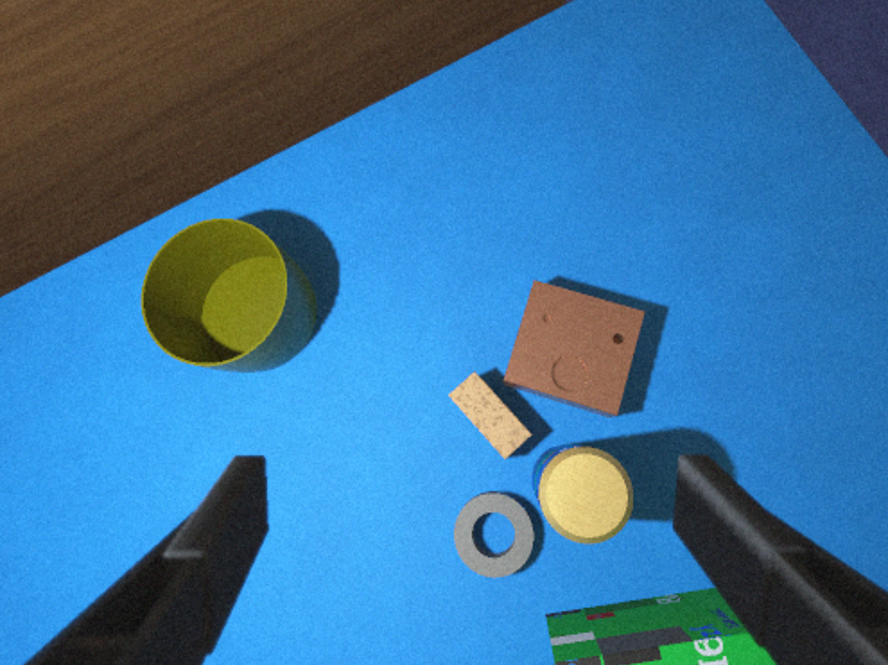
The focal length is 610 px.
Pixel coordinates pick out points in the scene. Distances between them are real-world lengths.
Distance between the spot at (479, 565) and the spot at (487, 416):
0.108m
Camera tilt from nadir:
11 degrees
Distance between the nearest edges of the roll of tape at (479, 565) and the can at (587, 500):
0.012m
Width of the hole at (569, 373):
0.027m
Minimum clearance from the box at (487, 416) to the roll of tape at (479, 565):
0.026m
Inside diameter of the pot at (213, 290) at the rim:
0.107m
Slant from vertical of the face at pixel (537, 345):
90 degrees
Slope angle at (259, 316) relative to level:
0 degrees
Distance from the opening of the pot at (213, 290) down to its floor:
0.080m
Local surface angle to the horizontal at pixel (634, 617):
90 degrees
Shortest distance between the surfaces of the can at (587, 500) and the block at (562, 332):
0.029m
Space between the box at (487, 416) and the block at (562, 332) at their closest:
0.011m
